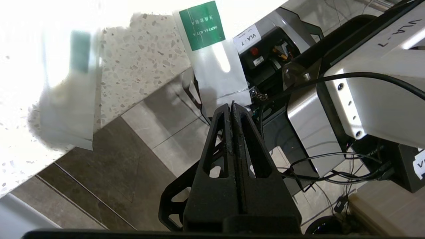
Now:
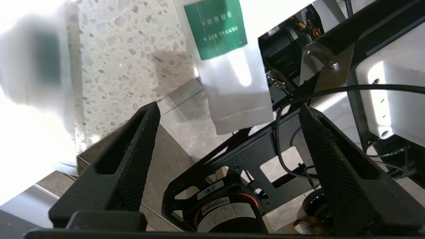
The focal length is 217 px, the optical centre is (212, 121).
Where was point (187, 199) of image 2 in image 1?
[182, 202]
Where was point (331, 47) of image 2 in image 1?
[303, 64]
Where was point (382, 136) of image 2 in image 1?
[356, 136]
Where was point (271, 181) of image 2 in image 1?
hidden
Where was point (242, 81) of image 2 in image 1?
[224, 68]
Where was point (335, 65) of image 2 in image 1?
[306, 75]
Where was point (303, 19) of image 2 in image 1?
[284, 52]
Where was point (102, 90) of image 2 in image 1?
[116, 77]
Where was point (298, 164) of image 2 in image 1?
[285, 164]
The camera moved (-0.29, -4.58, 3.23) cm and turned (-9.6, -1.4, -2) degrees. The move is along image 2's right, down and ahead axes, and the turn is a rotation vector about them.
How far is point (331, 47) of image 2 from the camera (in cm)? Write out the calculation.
In image 1: (303, 64)
Lens distortion: small
Without the rotation = (303, 64) rotated by (9.6, 1.4, 2) degrees = (318, 26)
Shift in y = 26 - 47 = -21 px
Pixels from centre = 26 - 121 = -95 px
Depth = (focal length · move down - pixels from centre · move ahead) / shift = (217 · (-4.58) - (-95) · 3.23) / (-21) = (-993.86 - (-306.85)) / (-21) = -687.01 / (-21) = 32.7 cm
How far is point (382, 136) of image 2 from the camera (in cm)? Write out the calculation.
In image 1: (356, 136)
Lens distortion: small
Without the rotation = (356, 136) rotated by (9.6, 1.4, 2) degrees = (364, 105)
Shift in y = 105 - 136 = -31 px
Pixels from centre = 105 - 121 = -16 px
Depth = (focal length · move down - pixels from centre · move ahead) / shift = (217 · (-4.58) - (-16) · 3.23) / (-31) = (-993.86 - (-51.68)) / (-31) = -942.18 / (-31) = 30.4 cm
